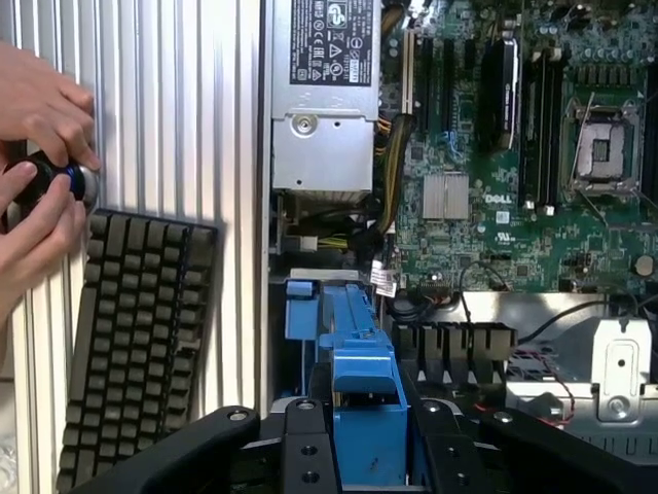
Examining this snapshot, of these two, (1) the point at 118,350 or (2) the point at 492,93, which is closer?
(2) the point at 492,93

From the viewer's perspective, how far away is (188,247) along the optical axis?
397 mm

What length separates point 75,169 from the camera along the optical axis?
1.295 ft

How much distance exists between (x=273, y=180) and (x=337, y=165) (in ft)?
0.14

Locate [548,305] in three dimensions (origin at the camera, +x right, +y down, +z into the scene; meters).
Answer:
(0.231, 0.056, 0.421)

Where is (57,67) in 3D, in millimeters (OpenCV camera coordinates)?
(-281, -191, 414)

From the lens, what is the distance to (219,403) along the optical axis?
0.43m

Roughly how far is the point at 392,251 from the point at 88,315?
30.0cm

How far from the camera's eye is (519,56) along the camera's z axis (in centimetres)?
32.4

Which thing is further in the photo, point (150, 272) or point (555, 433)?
point (150, 272)

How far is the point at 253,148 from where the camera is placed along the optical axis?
1.370 ft

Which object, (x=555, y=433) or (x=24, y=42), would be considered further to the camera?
(x=24, y=42)

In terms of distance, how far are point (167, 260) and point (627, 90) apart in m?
0.48

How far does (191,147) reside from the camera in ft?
1.38

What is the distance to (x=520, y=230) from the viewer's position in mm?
405

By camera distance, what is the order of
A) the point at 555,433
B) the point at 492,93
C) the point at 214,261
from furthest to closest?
the point at 214,261, the point at 492,93, the point at 555,433

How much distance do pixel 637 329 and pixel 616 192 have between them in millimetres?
141

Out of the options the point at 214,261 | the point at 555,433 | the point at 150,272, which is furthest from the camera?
the point at 214,261

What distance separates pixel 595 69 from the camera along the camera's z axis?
0.40 m

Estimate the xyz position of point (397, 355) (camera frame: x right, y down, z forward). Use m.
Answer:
(0.058, 0.087, 0.339)

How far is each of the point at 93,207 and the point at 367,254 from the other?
28.7 cm

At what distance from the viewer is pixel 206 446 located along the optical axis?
9.0cm

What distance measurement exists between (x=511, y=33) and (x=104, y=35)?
0.39 meters
